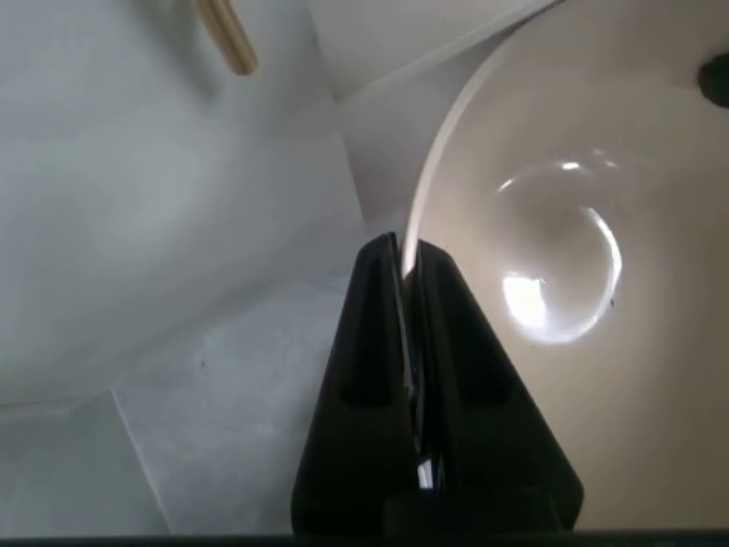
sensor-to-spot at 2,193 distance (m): 0.19
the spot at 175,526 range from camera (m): 0.66
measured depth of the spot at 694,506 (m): 0.13
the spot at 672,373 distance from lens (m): 0.16
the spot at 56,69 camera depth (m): 0.16
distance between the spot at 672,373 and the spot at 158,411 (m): 0.66
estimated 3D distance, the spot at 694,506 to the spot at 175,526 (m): 0.69
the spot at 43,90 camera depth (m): 0.16
